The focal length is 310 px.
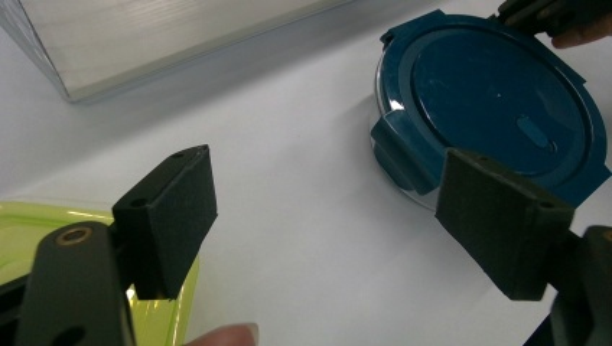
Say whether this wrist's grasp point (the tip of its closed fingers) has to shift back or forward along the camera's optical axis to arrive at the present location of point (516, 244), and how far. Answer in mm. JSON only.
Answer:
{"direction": "back", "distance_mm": 31}

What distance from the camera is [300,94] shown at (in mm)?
259

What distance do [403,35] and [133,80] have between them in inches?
7.79

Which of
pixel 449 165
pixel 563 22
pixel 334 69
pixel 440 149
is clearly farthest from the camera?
pixel 334 69

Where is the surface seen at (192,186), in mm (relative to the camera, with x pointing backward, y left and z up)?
(-91, 33, -4)

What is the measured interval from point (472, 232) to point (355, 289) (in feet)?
0.406

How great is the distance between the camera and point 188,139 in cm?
22.6

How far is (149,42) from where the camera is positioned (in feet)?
0.794

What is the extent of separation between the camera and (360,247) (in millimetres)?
213

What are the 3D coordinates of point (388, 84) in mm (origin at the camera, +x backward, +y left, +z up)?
(-188, -50, 53)

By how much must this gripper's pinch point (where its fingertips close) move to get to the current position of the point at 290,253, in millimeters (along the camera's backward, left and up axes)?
(-96, 15, -57)

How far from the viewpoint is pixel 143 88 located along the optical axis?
23.8 cm

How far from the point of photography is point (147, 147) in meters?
0.218

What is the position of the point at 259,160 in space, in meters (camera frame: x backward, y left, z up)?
(-0.228, 0.034, 0.009)

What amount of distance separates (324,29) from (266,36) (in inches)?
2.23

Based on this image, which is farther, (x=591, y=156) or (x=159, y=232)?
(x=591, y=156)

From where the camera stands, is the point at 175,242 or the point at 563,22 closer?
the point at 175,242

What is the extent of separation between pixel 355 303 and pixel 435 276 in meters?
0.060

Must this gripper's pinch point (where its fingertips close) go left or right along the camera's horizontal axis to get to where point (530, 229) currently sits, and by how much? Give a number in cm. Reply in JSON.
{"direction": "right", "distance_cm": 4.8}

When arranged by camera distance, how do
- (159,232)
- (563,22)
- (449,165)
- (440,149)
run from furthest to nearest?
(563,22)
(440,149)
(449,165)
(159,232)

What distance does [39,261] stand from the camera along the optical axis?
6.1 cm

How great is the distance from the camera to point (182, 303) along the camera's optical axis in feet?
0.586

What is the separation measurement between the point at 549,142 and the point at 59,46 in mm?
337

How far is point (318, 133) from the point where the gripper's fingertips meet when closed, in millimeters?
141

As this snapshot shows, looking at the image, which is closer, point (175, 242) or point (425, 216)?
point (175, 242)

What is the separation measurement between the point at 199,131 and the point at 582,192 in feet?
0.801

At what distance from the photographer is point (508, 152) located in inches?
7.01
